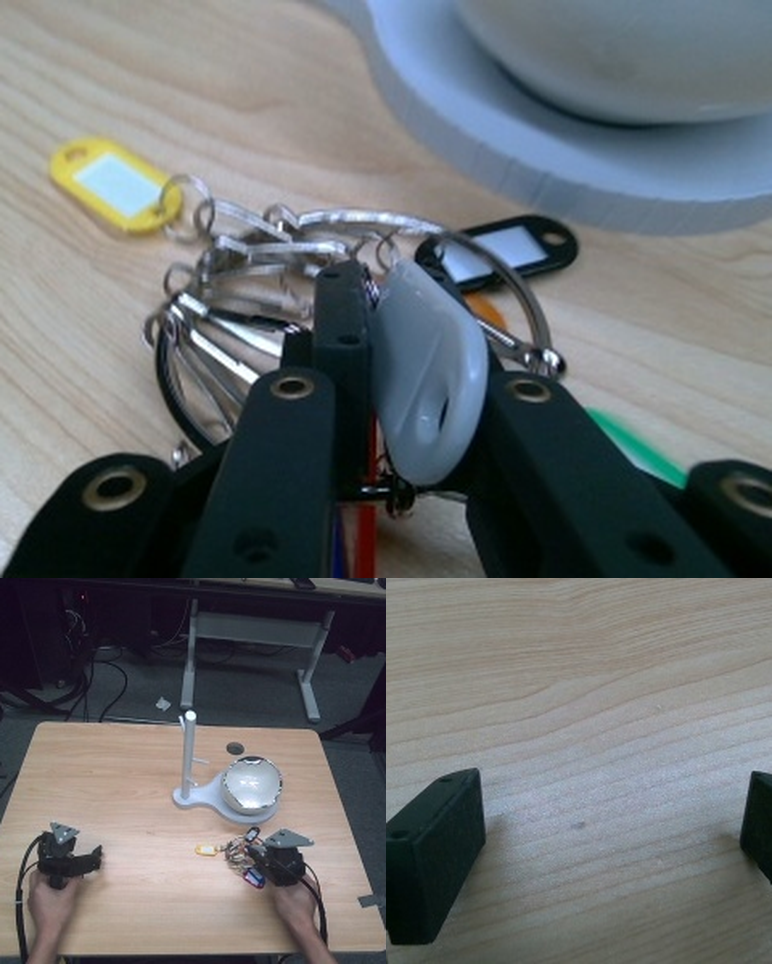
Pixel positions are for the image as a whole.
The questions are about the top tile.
How far away does the white tag at (430, 367) sit from the point where this was shot in centimeters? Answer: 8.1 centimeters, roughly.
How far away does point (172, 231) sit from the point where this was shot in centimeters? Answer: 14.4 centimeters, roughly.
How far away does point (193, 182) sit from the point where this was shot in centimeters? Answer: 15.5 centimeters, roughly.
How far away does point (638, 388) sit from the point where this was shot in centimeters? Answer: 13.6 centimeters, roughly.
How far away does point (29, 399) sit from the point where this was shot in centimeters? Answer: 11.6 centimeters, roughly.
How far away does point (237, 199) sit from the point where this was shot in centimeters? Answer: 15.3 centimeters, roughly.
Which one is more distant from the lens: point (252, 167) or point (174, 437)? Answer: That would be point (252, 167).
